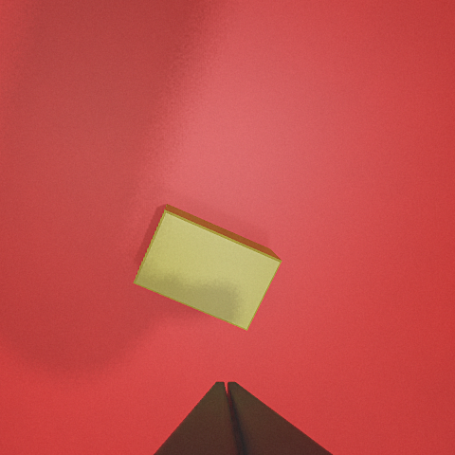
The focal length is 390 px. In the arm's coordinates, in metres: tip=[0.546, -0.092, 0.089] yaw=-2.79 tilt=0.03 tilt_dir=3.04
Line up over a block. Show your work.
Block: pixel (207, 267)
Spot straight below the gripper: (202, 271)
Gap right in the picture ≈ 0.003 m
Gap up in the picture ≈ 0.002 m
Picture right, in the arm's axes = (cos(yaw), sin(yaw)) = (cos(-2.79), sin(-2.79)) = (-0.939, -0.344)
Picture up, in the arm's axes = (-sin(yaw), cos(yaw)) = (0.344, -0.939)
Move = gap right × picture right + gap up × picture up = 0.003 × (-0.939, -0.344) + 0.002 × (0.344, -0.939) = (-0.002, -0.003) m
Goal = tip + move = (0.546, -0.092) + (-0.002, -0.003) = (0.544, -0.095) m
Length of the move = √((-0.002)² + (-0.003)²) = 0.004 m
Lined up already (within 0.02 m)? 0.004 < 0.02, so yes
